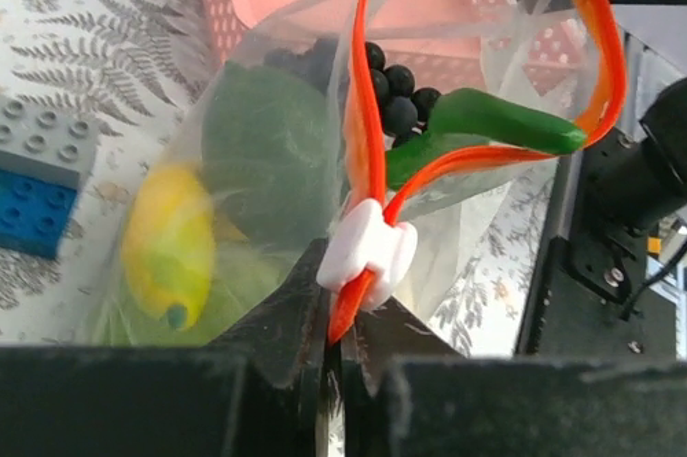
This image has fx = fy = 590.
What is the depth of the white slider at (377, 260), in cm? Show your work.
True size: about 1.4 cm
Opposite edges: (333, 234), (403, 276)
Apparent size = sqrt((403 - 333)^2 + (276 - 234)^2) = 82 px
Depth = focal length * true size / apparent size = 590 * 1.4 / 82 = 10.1 cm
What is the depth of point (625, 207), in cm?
47.9
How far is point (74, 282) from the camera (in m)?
0.301
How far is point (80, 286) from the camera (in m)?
0.301
